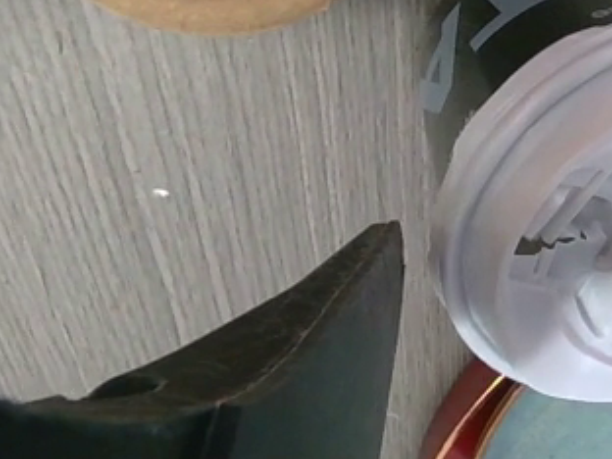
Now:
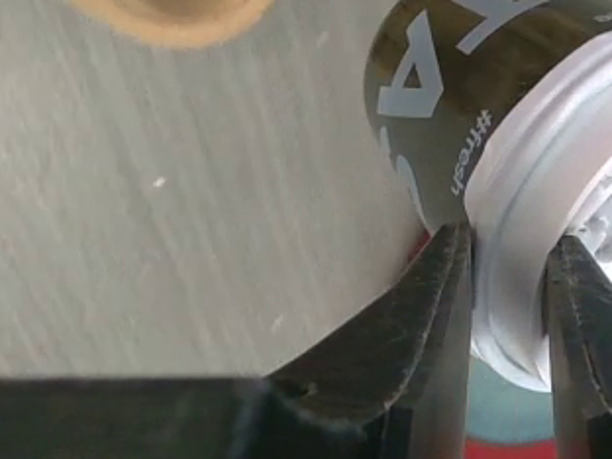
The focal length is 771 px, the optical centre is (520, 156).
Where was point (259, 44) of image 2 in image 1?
[341, 20]
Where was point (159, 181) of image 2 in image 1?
[161, 191]
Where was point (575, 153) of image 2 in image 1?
moved
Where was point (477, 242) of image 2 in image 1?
moved
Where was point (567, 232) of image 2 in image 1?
moved
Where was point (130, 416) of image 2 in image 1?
on the gripper
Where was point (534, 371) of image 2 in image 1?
moved
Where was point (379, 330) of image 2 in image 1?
on the gripper
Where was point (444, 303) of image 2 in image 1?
on the gripper
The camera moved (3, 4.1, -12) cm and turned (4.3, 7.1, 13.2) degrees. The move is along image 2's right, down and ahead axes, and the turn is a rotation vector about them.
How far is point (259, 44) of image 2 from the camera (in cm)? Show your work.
Match in image 1: (341, 20)
Lens distortion: small
With the camera's turn undone = (341, 20) rotated by (-4.3, -7.1, -13.2) degrees = (219, 131)
Shift in y = 131 − 44 = 87 px
Pixels from centre = 131 − 156 = -25 px
Depth = (focal length × move down − pixels from centre × move ahead) / shift = (771 × 4.1 − (-25) × (-12)) / 87 = (3161.1 − 300) / 87 = 2861.1 / 87 = 32.9 cm
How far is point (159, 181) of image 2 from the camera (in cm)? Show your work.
Match in image 1: (161, 191)
Lens distortion: small
With the camera's turn undone = (161, 191) rotated by (-4.3, -7.1, -13.2) degrees = (59, 353)
Shift in y = 353 − 181 = 172 px
Pixels from centre = 353 − 156 = 197 px
Depth = (focal length × move down − pixels from centre × move ahead) / shift = (771 × 4.1 − 197 × (-12)) / 172 = (3161.1 − (-2364)) / 172 = 5525.1 / 172 = 32.1 cm
